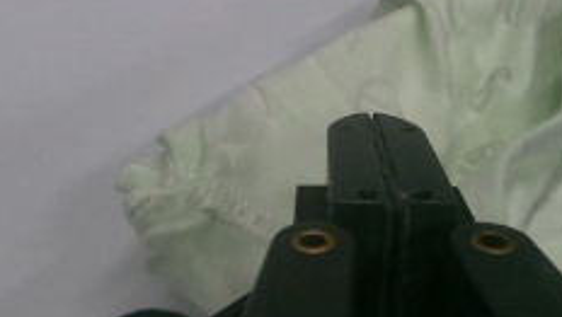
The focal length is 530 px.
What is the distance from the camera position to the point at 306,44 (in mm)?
202

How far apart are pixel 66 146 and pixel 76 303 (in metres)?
0.050

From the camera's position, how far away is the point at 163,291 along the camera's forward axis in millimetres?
144

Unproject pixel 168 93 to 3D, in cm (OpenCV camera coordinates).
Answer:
(-3.8, -2.3, 18.2)

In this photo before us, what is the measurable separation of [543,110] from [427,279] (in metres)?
0.121

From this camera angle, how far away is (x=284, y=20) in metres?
0.208

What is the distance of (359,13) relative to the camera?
0.216 meters

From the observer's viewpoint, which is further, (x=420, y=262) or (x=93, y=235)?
(x=93, y=235)

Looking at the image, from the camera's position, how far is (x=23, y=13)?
0.638 feet

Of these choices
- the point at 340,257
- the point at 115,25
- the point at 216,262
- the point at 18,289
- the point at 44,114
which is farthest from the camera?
the point at 115,25

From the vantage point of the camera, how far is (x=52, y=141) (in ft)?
0.546

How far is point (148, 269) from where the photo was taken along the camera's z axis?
14.3 centimetres

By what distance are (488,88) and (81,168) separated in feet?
0.431

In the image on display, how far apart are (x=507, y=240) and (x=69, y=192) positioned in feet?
0.419

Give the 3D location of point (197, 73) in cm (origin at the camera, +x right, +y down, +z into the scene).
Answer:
(-2.9, -3.0, 18.8)

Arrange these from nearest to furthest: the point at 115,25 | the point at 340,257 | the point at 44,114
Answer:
the point at 340,257 → the point at 44,114 → the point at 115,25

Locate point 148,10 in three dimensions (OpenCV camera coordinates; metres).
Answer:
(-0.050, -0.057, 0.202)

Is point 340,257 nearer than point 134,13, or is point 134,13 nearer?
point 340,257

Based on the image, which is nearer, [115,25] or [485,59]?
[485,59]

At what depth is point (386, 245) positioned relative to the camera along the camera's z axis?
0.078 meters

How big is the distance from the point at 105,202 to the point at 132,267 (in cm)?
2.2

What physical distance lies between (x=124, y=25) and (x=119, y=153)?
58mm

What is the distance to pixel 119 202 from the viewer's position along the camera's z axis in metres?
0.158
